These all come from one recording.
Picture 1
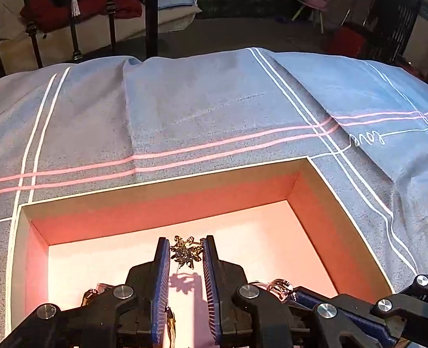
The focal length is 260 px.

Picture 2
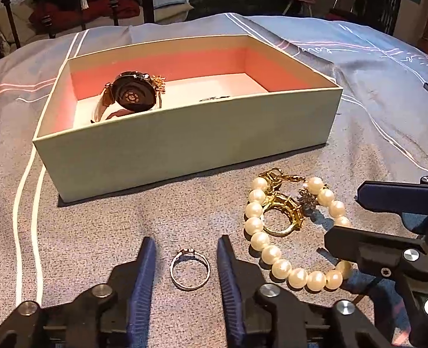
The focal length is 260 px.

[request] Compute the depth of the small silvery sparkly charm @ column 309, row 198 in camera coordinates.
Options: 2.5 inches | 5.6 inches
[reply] 5.6 inches
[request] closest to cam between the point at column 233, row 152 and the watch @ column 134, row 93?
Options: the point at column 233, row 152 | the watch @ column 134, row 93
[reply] the point at column 233, row 152
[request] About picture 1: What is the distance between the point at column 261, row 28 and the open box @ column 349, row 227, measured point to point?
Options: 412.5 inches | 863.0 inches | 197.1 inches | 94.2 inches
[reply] 94.2 inches
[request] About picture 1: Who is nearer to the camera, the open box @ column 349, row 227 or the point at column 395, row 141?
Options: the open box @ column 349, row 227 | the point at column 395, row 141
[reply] the open box @ column 349, row 227
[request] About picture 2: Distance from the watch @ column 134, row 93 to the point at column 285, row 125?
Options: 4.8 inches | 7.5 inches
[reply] 4.8 inches
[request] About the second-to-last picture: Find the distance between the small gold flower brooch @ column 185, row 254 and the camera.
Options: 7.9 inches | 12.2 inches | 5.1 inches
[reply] 5.1 inches
